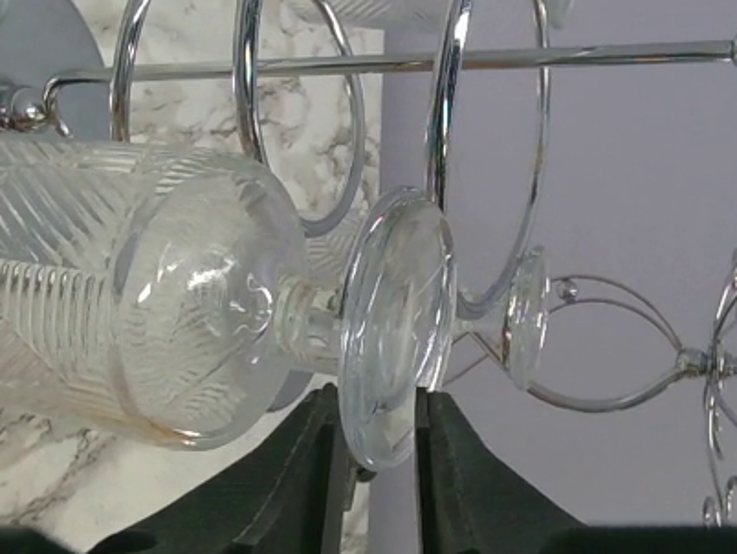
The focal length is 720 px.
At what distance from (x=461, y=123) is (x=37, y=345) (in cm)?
64.6

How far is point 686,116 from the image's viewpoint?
0.659m

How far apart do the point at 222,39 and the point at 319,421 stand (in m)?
0.412

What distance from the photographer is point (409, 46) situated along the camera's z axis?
75.7cm

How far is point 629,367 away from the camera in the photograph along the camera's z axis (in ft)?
2.289

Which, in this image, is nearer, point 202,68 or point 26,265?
point 26,265

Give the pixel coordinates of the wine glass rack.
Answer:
(591, 52)

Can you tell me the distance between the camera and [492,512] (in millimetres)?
81

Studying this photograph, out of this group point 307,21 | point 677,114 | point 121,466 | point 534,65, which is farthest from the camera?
point 677,114

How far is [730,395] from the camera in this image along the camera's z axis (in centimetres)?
65.9

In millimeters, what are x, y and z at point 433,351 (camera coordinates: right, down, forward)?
(15, 17, 163)

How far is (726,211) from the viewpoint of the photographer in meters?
0.651

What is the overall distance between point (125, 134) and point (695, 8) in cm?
59.0

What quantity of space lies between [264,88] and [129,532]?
489mm

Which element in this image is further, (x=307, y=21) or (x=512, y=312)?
(x=307, y=21)

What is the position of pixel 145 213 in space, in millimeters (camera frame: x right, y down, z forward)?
(-42, -12, 140)

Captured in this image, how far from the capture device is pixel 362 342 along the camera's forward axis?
0.133m

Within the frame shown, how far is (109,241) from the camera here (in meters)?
0.138
